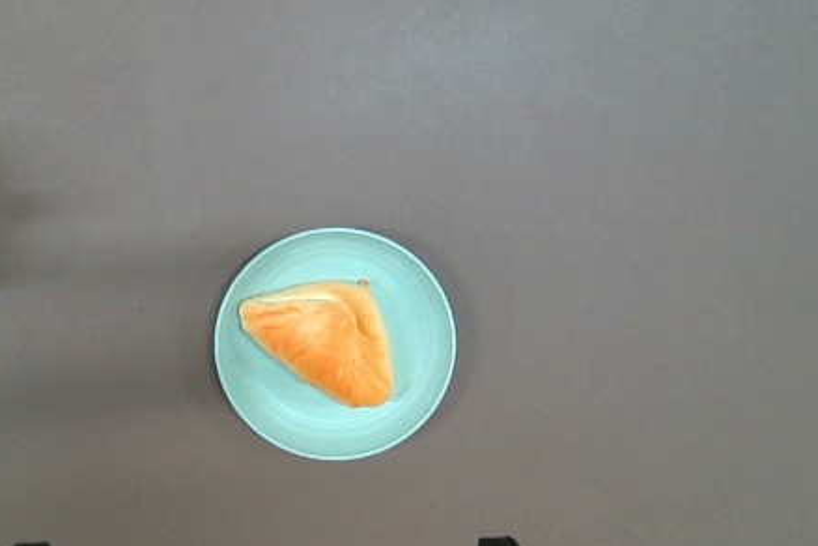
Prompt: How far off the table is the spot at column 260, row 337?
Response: Its height is 34mm.

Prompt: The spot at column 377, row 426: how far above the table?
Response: It's 16mm up.

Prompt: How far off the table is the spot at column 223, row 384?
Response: It's 27mm up.

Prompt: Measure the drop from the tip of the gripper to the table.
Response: The tips are 456mm up.

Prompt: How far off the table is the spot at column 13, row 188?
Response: It's 0mm up.

